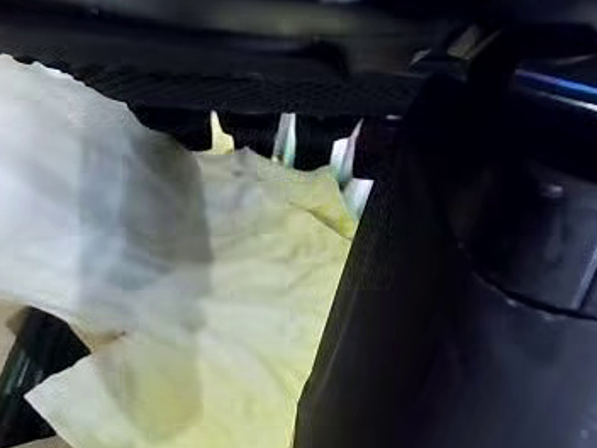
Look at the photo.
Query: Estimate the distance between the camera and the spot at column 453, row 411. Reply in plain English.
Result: Maybe 5.0 cm.
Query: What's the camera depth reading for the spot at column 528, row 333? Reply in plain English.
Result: The camera is 4.4 cm from the spot at column 528, row 333.
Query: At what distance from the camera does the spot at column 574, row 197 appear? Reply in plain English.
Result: I'd estimate 4.0 cm.
